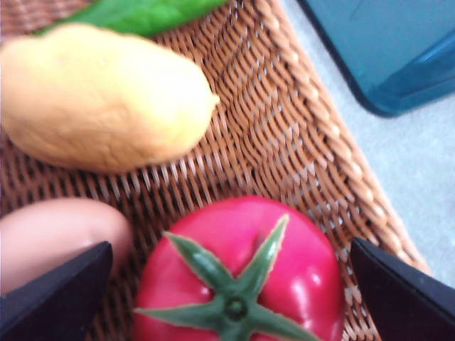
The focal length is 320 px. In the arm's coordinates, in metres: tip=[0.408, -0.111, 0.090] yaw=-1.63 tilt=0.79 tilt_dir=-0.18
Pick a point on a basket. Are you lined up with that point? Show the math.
Basket: at (279, 142)
Going straight down, the gripper lands at: (235, 248)
Offset right in the picture ≈ 0.027 m
Offset up in the picture ≈ 0.061 m
Picture right, in the arm's axes = (cos(yaw), sin(yaw)) = (cos(-1.63), sin(-1.63)) = (-0.059, -0.998)
Picture up, in the arm's axes = (-sin(yaw), cos(yaw)) = (0.998, -0.059)
Move = offset right × picture right + offset up × picture up = 0.027 × (-0.059, -0.998) + 0.061 × (0.998, -0.059) = (0.059, -0.031) m
New position = tip + move = (0.408, -0.111) + (0.059, -0.031) = (0.467, -0.142) m
Distance to move = √(0.059² + (-0.031)²) = 0.067 m
Lined up (within 0.02 m)? 0.067 ≥ 0.02, so no
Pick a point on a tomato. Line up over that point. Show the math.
Tomato: at (302, 287)
Going straight down, the gripper lands at: (235, 248)
Offset right in the picture ≈ 0.020 m
Offset up in the picture ≈ -0.016 m
Picture right, in the arm's axes = (cos(yaw), sin(yaw)) = (cos(-1.63), sin(-1.63)) = (-0.059, -0.998)
Picture up, in the arm's axes = (-sin(yaw), cos(yaw)) = (0.998, -0.059)
Move = offset right × picture right + offset up × picture up = 0.020 × (-0.059, -0.998) + (-0.016) × (0.998, -0.059) = (-0.017, -0.019) m
New position = tip + move = (0.408, -0.111) + (-0.017, -0.019) = (0.391, -0.130) m
Distance to move = √((-0.017)² + (-0.019)²) = 0.025 m
Lined up already (within 0.02 m)? 0.025 ≥ 0.02, so no
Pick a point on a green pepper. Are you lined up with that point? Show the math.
Green pepper: at (146, 18)
Going straight down, the gripper lands at: (235, 248)
Offset right in the picture ≈ -0.045 m
Offset up in the picture ≈ 0.121 m
Picture right, in the arm's axes = (cos(yaw), sin(yaw)) = (cos(-1.63), sin(-1.63)) = (-0.059, -0.998)
Picture up, in the arm's axes = (-sin(yaw), cos(yaw)) = (0.998, -0.059)
Move = offset right × picture right + offset up × picture up = -0.045 × (-0.059, -0.998) + 0.121 × (0.998, -0.059) = (0.123, 0.038) m
New position = tip + move = (0.408, -0.111) + (0.123, 0.038) = (0.531, -0.073) m
Distance to move = √(0.123² + 0.038²) = 0.129 m
Lined up (within 0.02 m)? 0.129 ≥ 0.02, so no
